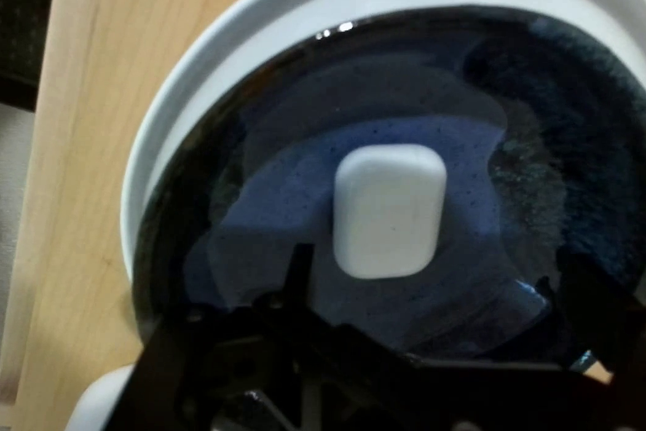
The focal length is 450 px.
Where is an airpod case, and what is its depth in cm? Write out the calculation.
Location: (389, 210)
Endpoints: (333, 210), (441, 212)
Size in pixels = √((441 - 333)² + (212 - 210)²) = 108 px
True size ≈ 4.5 cm
Depth = focal length × true size / size in pixels = 450 × 4.5 / 108 = 18.8 cm
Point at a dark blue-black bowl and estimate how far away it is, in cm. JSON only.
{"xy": [606, 167], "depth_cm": 15.7}
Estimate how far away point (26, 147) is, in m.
0.693
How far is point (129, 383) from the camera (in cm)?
8.6
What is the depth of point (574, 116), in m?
0.149
